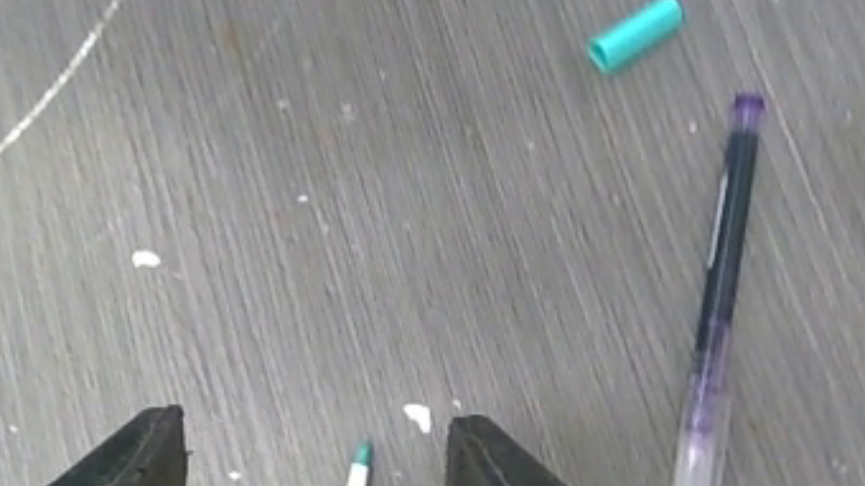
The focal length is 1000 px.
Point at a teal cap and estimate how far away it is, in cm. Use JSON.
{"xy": [660, 21], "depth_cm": 32.6}
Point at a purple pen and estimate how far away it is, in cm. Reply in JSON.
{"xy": [700, 456], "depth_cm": 30.3}
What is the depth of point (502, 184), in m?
0.333
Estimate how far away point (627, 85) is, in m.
0.334
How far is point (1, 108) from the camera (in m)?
0.358
